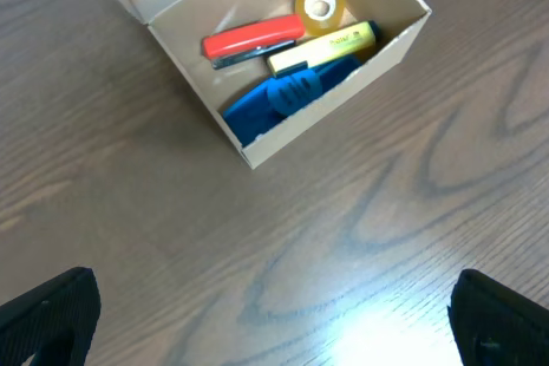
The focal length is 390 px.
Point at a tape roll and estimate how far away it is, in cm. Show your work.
Pixel: (321, 4)
Opposite edges: (295, 8), (345, 8)
Size in pixels = 345 - 295 = 50 px
Physical size ≈ 5.2 cm
Depth = focal length * physical size / size in pixels = 390 * 5.2 / 50 = 40.6 cm
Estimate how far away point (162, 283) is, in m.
0.37
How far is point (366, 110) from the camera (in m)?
0.39
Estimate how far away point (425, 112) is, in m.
0.39
